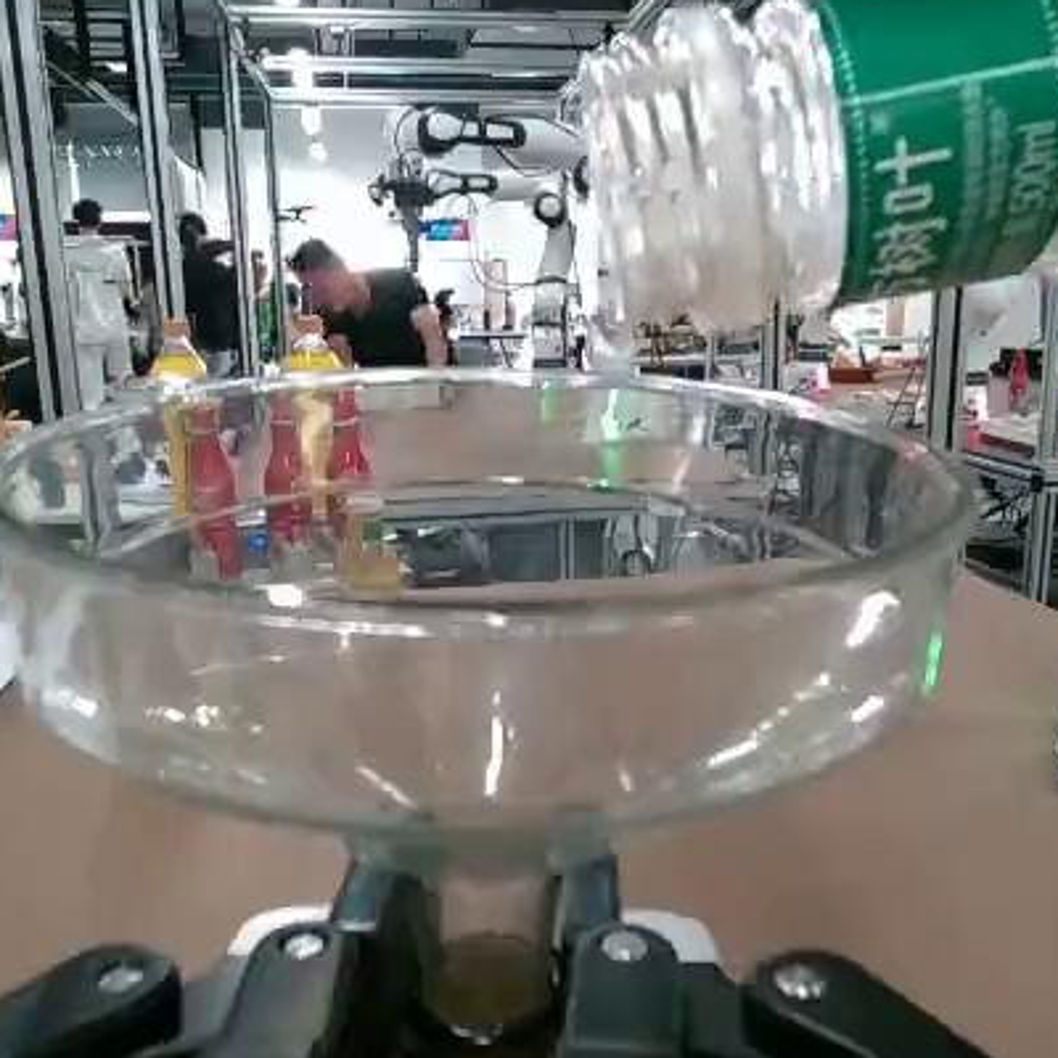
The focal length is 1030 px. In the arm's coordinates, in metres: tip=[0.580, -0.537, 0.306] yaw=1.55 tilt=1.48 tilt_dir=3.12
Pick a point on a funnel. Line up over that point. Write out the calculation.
Funnel: at (466, 718)
Where the gripper would land: below the picture
Offset right in the picture ≈ 0.002 m
Offset up in the picture ≈ -0.052 m (measured in the arm's xy plane; from this camera angle, the point appears above the landing spot)
Picture right, in the arm's axes = (cos(yaw), sin(yaw)) = (cos(1.55), sin(1.55)) = (0.021, 1.000)
Picture up, in the arm's axes = (-sin(yaw), cos(yaw)) = (-1.000, 0.021)
Move = offset right × picture right + offset up × picture up = 0.002 × (0.021, 1.000) + (-0.052) × (-1.000, 0.021) = (0.052, 0.001) m
New position = tip + move = (0.580, -0.537) + (0.052, 0.001) = (0.632, -0.536) m
Distance to move = √(0.052² + 0.001²) = 0.052 m
Lined up already (within 0.02 m)? 0.052 ≥ 0.02, so no
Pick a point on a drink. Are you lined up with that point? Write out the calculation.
Drink: at (956, 125)
Where the gripper would land: below the picture
Offset right in the picture ≈ 0.086 m
Offset up in the picture ≈ 0.060 m
Picture right, in the arm's axes = (cos(yaw), sin(yaw)) = (cos(1.55), sin(1.55)) = (0.021, 1.000)
Picture up, in the arm's axes = (-sin(yaw), cos(yaw)) = (-1.000, 0.021)
Move = offset right × picture right + offset up × picture up = 0.086 × (0.021, 1.000) + 0.060 × (-1.000, 0.021) = (-0.058, 0.087) m
New position = tip + move = (0.580, -0.537) + (-0.058, 0.087) = (0.522, -0.450) m
Distance to move = √((-0.058)² + 0.087²) = 0.105 m
Lined up (within 0.02 m)? 0.105 ≥ 0.02, so no
